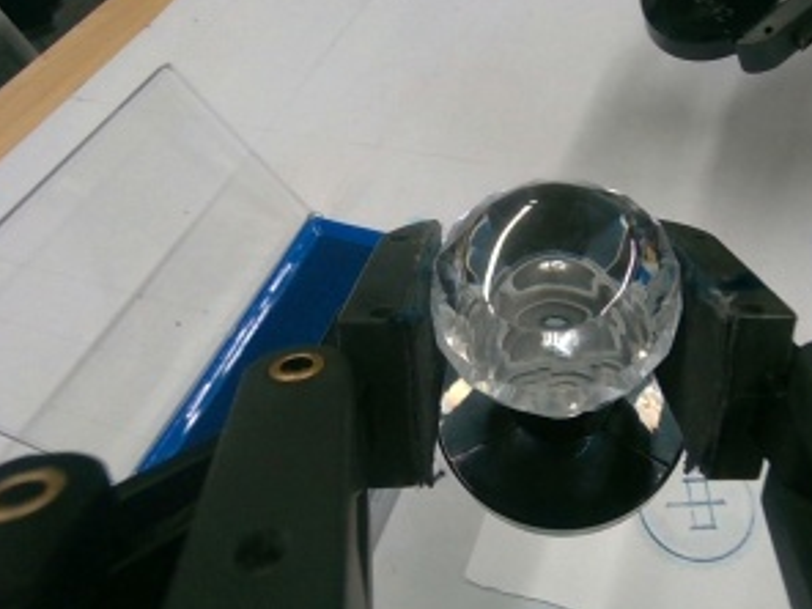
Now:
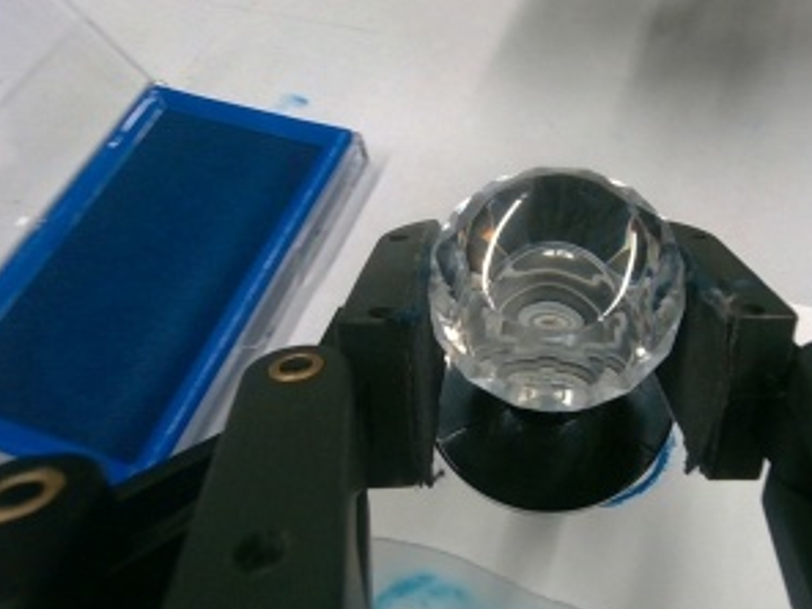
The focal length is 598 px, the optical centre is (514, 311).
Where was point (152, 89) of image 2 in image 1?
[312, 219]
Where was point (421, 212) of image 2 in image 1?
hidden
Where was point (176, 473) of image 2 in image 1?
on the gripper
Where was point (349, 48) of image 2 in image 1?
[461, 177]
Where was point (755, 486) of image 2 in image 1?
out of view
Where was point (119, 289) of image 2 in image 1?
hidden
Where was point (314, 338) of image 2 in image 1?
hidden
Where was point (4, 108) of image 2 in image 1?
[191, 234]
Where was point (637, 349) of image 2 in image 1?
moved
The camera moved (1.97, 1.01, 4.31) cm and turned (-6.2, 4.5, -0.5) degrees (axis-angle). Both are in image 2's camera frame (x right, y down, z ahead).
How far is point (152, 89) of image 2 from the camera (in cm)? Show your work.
Same point in image 1: (312, 219)
Lens distortion: small
Without the rotation = (312, 219) rotated by (6.2, -4.5, 0.5) degrees = (254, 145)
Parallax in x = 254 - 152 = 102 px
Pixels from centre = 254 - 514 = -260 px
Depth = (focal length * move right - pixels from centre * move ahead) / parallax = (598 * 1.97 - (-260) * 4.31) / 102 = (1178.06 - (-1120.6)) / 102 = 2298.66 / 102 = 22.5 cm
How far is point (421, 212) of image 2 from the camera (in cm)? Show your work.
Same point in image 1: hidden, so can't triangulate
Depth by eye ~ 21.1 cm
